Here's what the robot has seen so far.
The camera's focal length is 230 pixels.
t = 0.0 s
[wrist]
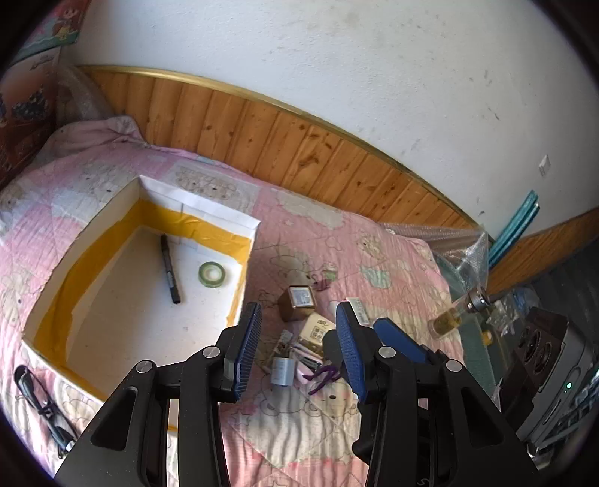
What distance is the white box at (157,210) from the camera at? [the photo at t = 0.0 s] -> Approx. 33.8 centimetres
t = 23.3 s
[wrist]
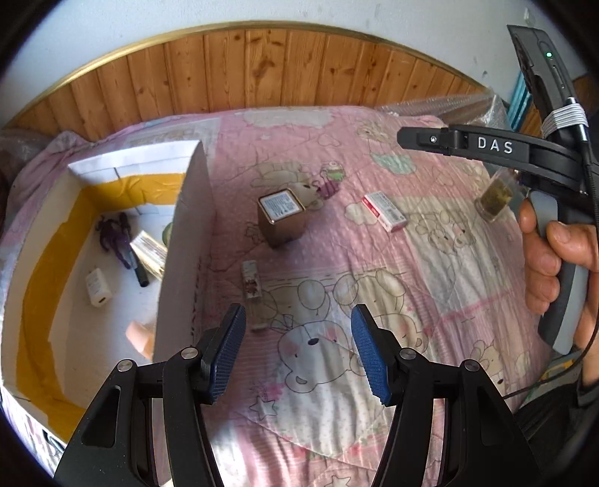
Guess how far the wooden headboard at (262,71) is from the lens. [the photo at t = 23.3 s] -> Approx. 41.7 centimetres
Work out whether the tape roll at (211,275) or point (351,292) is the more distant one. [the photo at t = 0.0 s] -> Point (351,292)
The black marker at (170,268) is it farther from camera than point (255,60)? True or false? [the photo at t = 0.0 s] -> False
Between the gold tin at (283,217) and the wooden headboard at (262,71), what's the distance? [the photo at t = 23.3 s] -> Approx. 41.4 centimetres
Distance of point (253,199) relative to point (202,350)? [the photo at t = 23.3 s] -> Approx. 27.5 centimetres
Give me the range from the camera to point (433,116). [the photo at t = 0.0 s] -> Approx. 50.3 centimetres
